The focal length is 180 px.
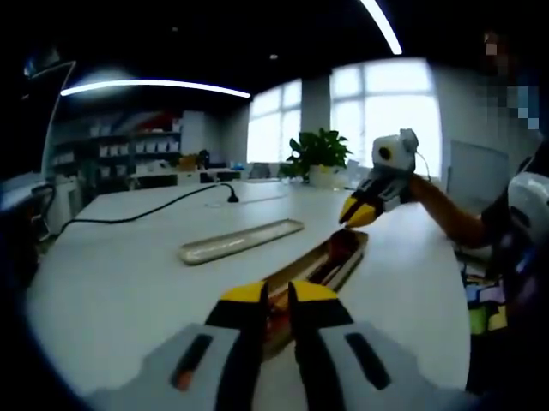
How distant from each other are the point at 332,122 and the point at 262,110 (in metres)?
1.927

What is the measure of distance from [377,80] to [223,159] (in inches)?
178.01

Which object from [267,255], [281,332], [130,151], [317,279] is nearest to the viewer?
[281,332]

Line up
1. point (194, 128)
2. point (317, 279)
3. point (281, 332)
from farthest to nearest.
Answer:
point (194, 128) → point (317, 279) → point (281, 332)

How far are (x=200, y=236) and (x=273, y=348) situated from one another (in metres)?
0.236

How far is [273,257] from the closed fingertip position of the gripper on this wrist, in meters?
0.117

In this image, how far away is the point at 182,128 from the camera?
411.0cm

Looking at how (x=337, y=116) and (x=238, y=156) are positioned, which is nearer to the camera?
(x=337, y=116)

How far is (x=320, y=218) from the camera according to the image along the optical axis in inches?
16.64

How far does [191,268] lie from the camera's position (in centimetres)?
19.1

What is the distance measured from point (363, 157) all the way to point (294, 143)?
5.657 feet

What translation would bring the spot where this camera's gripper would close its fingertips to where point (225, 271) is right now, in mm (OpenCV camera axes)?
(-61, 31, 71)

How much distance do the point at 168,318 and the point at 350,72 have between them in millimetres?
3330

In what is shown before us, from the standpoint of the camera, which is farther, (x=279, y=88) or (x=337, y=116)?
(x=279, y=88)

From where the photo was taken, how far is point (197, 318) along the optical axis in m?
0.118

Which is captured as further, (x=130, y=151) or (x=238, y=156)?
(x=238, y=156)

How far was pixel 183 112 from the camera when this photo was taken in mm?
4030

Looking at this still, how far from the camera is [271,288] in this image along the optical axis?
0.160 m

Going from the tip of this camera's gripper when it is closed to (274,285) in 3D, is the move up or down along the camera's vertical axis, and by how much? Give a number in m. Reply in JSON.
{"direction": "down", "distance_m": 0.031}

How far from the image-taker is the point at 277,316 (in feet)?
0.405

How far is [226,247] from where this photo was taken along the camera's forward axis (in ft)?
0.832

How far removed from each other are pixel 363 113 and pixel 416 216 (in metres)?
2.399

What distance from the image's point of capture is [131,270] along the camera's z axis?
0.513 feet

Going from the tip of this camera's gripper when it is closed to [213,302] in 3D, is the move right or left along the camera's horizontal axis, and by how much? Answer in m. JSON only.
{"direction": "left", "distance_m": 0.059}

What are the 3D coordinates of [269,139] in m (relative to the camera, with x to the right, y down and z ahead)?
(-0.210, -1.390, 3.796)

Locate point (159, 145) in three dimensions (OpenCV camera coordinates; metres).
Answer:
(-3.097, -1.501, 3.736)

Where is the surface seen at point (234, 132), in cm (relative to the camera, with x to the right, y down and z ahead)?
(-130.8, -206.9, 486.2)
